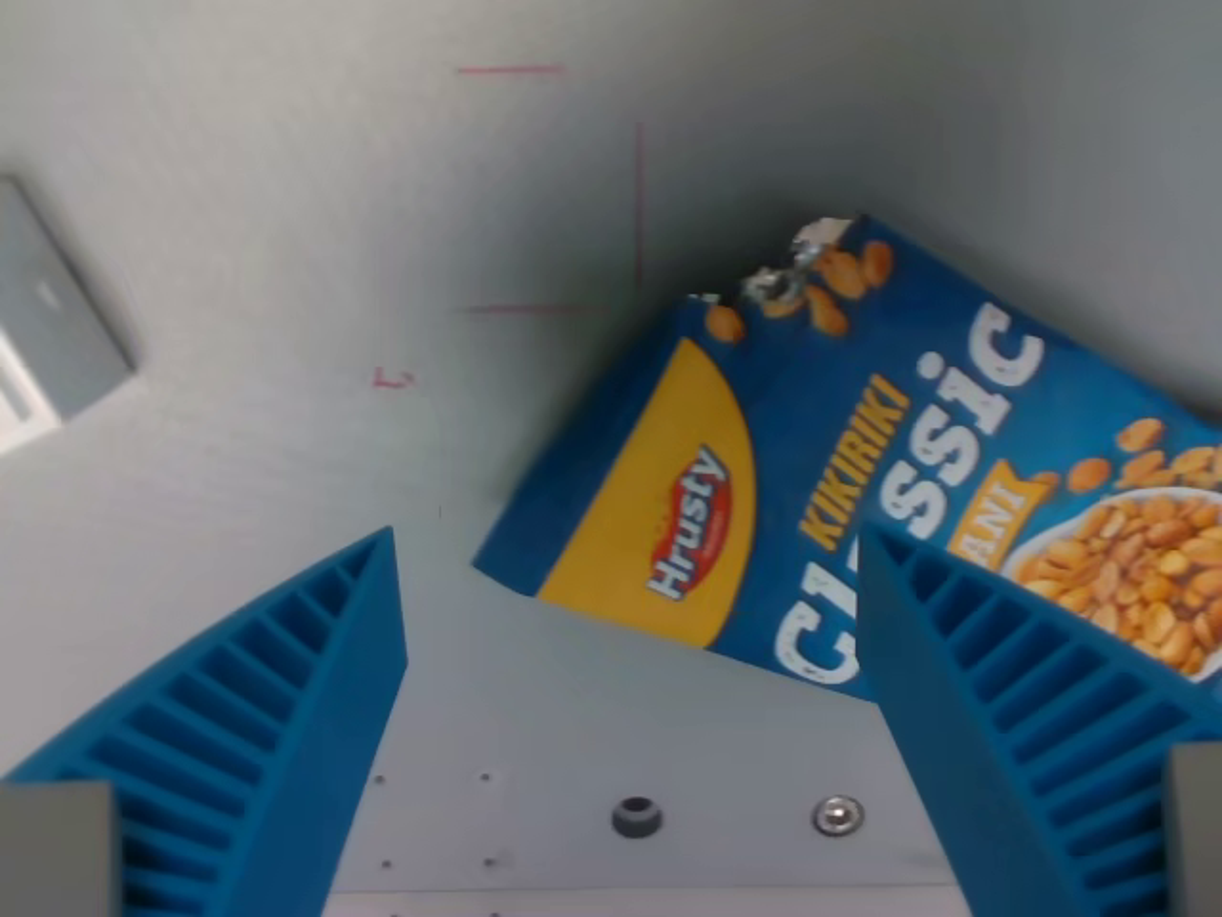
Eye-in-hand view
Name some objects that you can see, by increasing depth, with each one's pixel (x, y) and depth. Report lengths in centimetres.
- white plastic box: [58, 358], 30.9 cm
- blue peanut snack bag: [715, 488], 32.2 cm

